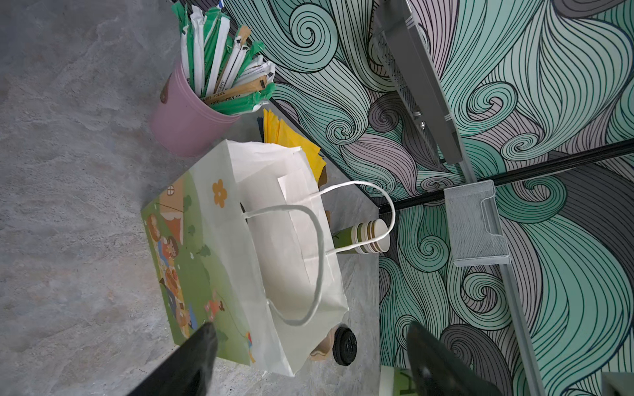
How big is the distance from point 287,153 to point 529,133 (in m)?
0.806

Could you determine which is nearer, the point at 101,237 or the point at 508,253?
the point at 101,237

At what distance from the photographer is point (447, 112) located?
62.4cm

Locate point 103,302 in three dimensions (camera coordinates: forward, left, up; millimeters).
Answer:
(308, 290, -128)

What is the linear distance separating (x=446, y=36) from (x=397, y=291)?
2.640 feet

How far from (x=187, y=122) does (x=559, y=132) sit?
3.230 feet

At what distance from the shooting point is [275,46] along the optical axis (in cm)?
58.1

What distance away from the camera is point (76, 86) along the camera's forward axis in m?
0.339

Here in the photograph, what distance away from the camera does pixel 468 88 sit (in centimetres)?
59.5

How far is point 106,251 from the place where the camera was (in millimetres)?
322

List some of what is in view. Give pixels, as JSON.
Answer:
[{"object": "paper bag", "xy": [285, 240]}]

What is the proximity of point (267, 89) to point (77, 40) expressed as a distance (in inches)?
12.40

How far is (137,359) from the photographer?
0.320m

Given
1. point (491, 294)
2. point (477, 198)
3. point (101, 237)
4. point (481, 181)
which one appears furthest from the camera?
point (481, 181)

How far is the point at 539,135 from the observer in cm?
67.3

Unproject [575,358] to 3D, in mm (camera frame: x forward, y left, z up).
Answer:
(561, -667, -365)

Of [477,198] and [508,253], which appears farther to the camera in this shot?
[477,198]

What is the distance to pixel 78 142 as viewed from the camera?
326mm
